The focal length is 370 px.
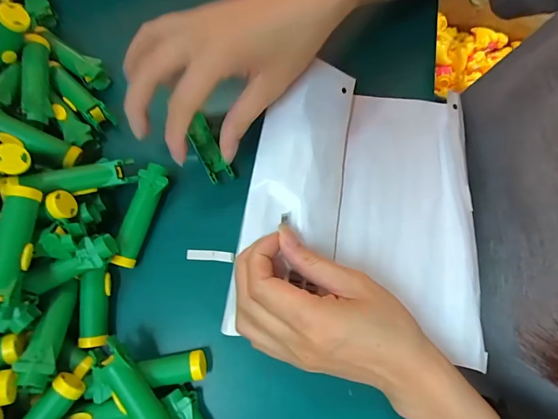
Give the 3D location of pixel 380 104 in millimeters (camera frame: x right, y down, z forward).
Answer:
(90, -93, 326)

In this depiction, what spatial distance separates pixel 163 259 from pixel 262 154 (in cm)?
11.4

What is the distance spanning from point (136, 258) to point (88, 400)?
100mm

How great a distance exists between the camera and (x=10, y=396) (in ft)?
0.71

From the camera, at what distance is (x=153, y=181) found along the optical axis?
0.925ft

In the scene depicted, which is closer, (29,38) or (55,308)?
(55,308)

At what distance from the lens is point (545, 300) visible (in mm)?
232

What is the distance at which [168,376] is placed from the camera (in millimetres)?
255

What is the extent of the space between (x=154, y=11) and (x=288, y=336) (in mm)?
384

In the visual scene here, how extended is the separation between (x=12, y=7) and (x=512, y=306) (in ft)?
1.40

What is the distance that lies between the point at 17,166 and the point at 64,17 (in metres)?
0.23

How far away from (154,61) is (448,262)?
0.840ft

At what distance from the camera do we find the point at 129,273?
0.925 feet

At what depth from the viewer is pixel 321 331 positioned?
20.5cm

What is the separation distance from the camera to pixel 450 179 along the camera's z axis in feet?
1.01

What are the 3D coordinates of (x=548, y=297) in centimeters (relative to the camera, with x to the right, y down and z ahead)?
(16.9, 5.5, 23.0)

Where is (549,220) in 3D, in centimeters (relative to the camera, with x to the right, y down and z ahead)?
(17.5, 0.7, 23.8)

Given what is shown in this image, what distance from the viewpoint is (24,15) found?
0.28 m

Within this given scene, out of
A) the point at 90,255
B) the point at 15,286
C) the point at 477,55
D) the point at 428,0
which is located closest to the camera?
the point at 15,286

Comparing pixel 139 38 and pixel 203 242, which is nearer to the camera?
pixel 139 38

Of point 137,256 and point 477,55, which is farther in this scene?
point 477,55

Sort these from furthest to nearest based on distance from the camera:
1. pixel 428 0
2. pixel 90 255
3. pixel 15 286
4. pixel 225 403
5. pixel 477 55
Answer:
1. pixel 477 55
2. pixel 428 0
3. pixel 225 403
4. pixel 90 255
5. pixel 15 286

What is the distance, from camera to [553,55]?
225mm
